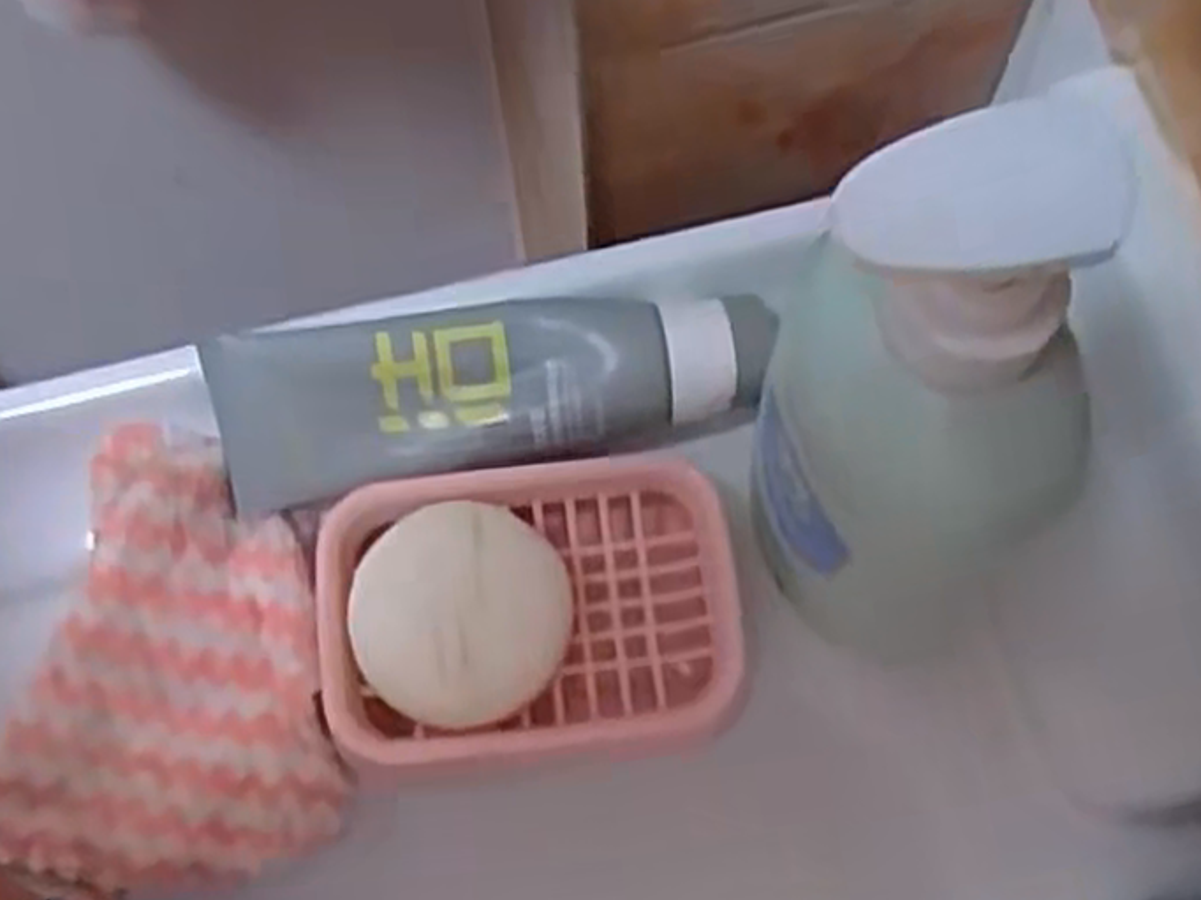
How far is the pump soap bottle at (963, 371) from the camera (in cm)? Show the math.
Opposite edges: (986, 106), (886, 651)
Real size ≈ 12.7 cm
Apparent size = √((986 - 886)² + (651 - 106)²) = 554 px
Focal length ≈ 1370 px
Depth = focal length × real size / apparent size = 1370 × 12.7 / 554 = 31.4 cm
